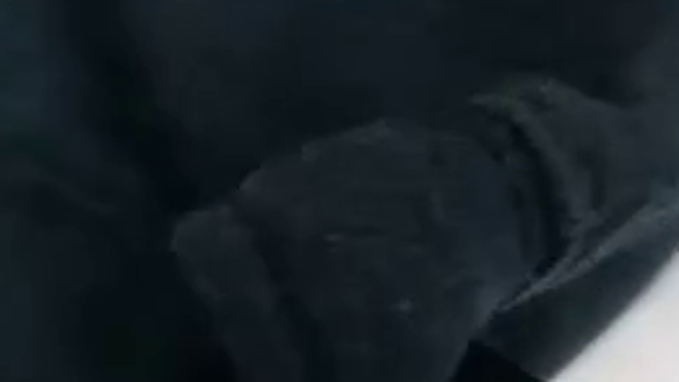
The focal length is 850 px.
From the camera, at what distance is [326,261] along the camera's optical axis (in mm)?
95

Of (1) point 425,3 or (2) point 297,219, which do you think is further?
(1) point 425,3

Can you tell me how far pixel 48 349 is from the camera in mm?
134

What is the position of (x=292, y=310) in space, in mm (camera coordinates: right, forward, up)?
(-5, 92, -13)

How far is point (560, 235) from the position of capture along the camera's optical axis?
4.42 inches

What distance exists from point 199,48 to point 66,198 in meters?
0.03

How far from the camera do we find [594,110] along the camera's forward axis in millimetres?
125

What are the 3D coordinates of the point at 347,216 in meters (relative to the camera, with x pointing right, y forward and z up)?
(0.001, 0.098, -0.003)

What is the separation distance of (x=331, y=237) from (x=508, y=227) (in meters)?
0.02

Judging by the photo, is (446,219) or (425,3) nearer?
(446,219)

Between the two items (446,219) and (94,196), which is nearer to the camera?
(446,219)

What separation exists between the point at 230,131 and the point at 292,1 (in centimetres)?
2.6

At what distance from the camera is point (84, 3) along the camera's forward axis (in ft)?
0.47

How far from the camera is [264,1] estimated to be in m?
0.15

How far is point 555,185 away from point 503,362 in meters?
0.03

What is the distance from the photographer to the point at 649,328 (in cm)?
17.8

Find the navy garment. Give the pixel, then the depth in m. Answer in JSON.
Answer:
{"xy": [355, 315], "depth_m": 0.092}

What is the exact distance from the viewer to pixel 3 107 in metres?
0.14
